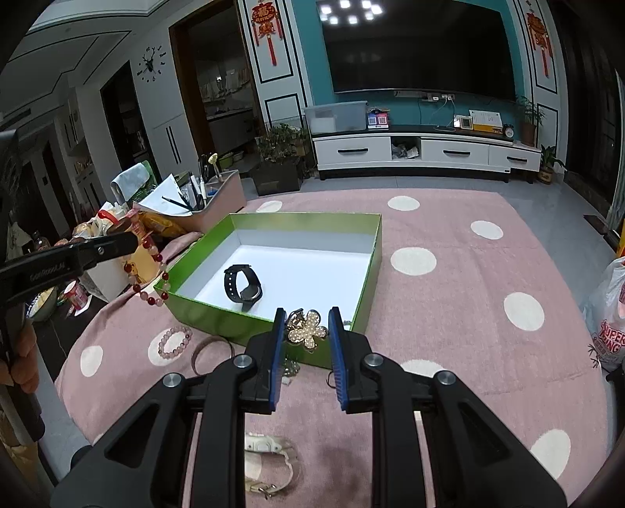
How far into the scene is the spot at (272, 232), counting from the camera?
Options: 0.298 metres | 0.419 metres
0.419 metres
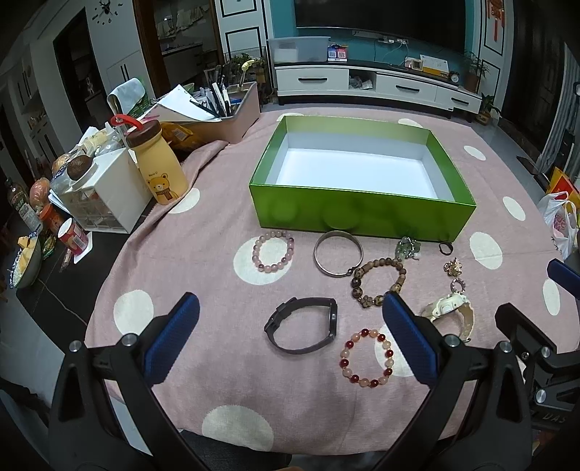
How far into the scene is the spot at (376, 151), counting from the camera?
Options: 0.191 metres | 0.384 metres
0.384 metres
